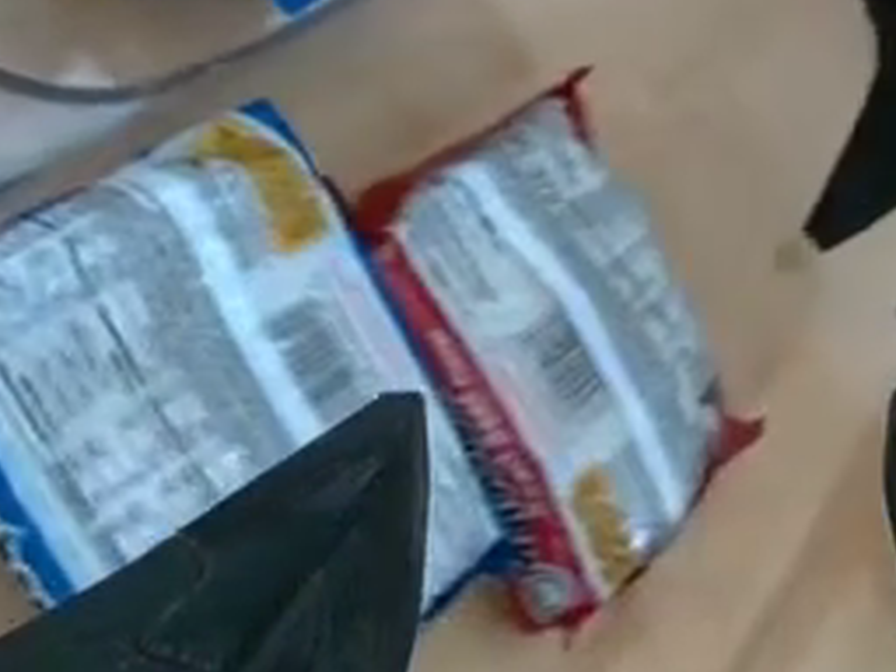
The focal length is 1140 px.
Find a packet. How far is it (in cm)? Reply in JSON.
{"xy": [540, 302], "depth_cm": 29.6}
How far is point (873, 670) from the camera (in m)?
0.403
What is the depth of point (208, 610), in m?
0.065
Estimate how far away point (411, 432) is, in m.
0.098
